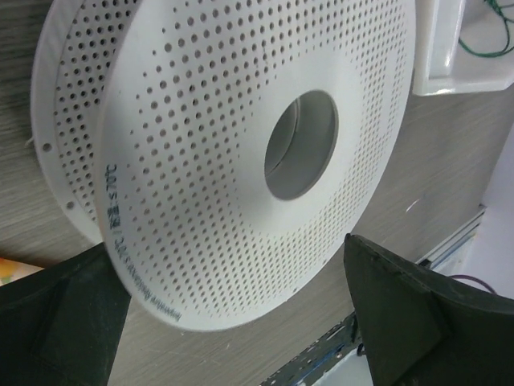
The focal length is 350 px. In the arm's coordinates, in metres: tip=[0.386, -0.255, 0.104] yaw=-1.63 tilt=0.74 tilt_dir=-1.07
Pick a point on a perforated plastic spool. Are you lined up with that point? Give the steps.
Perforated plastic spool: at (219, 247)
Spot straight below the gripper: (237, 234)
Error right in the image ~ -0.010 m
Error up in the image ~ -0.002 m
Image right, in the arm's axes = (cos(yaw), sin(yaw)) = (cos(-1.63), sin(-1.63)) = (-0.059, -0.998)
Image up, in the arm's axes = (-sin(yaw), cos(yaw)) = (0.998, -0.059)
Move = error right * image right + error up * image up = -0.010 * (-0.059, -0.998) + (-0.002) * (0.998, -0.059) = (-0.001, 0.010) m
Goal = tip + move = (0.386, -0.255) + (-0.001, 0.010) = (0.385, -0.245) m
Distance to move = sqrt((-0.001)**2 + 0.010**2) = 0.010 m
Lined up (within 0.02 m)? 0.010 < 0.02, so yes
